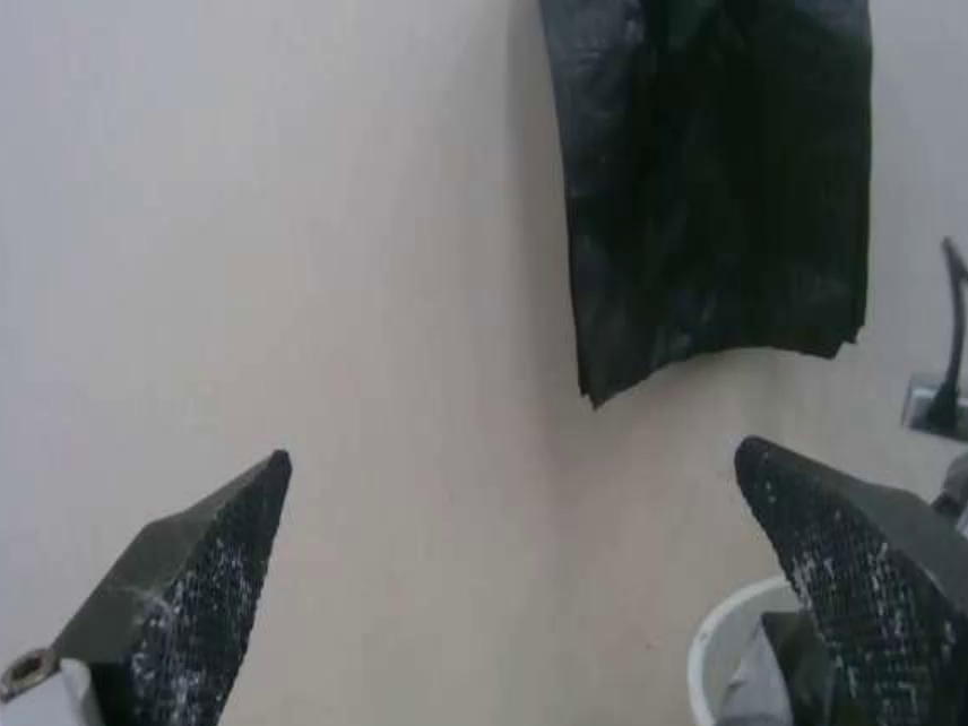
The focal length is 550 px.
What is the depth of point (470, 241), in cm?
48.4
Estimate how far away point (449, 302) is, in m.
0.491
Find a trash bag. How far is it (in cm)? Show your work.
Location: (716, 128)
Endpoints: (566, 203), (869, 171)
Apparent size = √((869 − 566)² + (203 − 171)²) = 305 px
Actual size ≈ 24.4 cm
Distance = focal length × actual size ÷ apparent size = 550 × 24.4 ÷ 305 = 44.0 cm
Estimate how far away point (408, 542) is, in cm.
53.6
